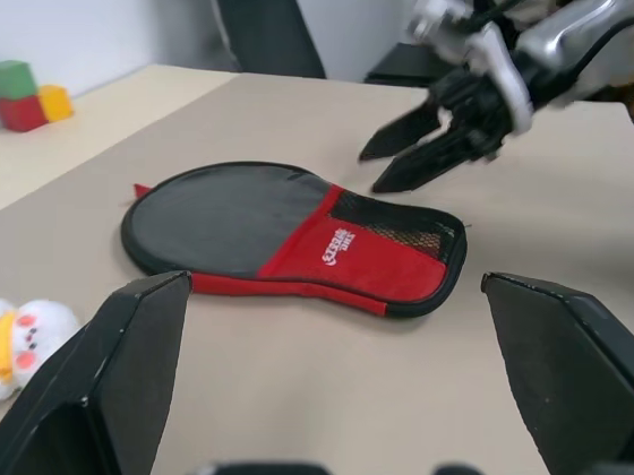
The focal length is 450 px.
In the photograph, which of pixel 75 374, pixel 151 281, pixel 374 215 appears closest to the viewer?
pixel 75 374

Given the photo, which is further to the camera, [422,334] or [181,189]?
[181,189]

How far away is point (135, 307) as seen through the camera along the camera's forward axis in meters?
0.071

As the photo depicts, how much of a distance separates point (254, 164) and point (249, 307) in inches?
8.17

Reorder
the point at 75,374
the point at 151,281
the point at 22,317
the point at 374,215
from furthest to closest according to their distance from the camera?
the point at 374,215 → the point at 22,317 → the point at 151,281 → the point at 75,374

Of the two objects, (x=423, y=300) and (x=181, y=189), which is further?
(x=181, y=189)

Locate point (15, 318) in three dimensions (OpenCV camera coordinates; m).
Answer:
(-0.182, 0.049, 0.264)

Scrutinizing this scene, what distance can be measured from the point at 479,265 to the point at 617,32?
17.0cm

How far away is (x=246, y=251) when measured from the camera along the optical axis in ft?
1.172

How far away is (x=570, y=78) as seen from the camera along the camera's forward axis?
0.304 meters

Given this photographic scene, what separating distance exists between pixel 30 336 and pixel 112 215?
194mm

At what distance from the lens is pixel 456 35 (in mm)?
317

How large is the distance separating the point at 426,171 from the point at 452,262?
71 millimetres

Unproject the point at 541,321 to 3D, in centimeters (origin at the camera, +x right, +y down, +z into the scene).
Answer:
(4.0, 1.5, 8.1)

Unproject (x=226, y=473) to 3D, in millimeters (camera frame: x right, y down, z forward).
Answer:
(-10, 27, 50)

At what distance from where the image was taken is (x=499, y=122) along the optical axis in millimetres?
308

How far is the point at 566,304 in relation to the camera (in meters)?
0.075

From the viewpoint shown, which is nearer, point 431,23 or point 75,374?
point 75,374

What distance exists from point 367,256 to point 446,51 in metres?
0.160

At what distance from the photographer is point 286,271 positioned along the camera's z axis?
1.102 feet

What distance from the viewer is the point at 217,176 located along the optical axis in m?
0.459

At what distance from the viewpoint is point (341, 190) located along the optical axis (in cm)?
42.6
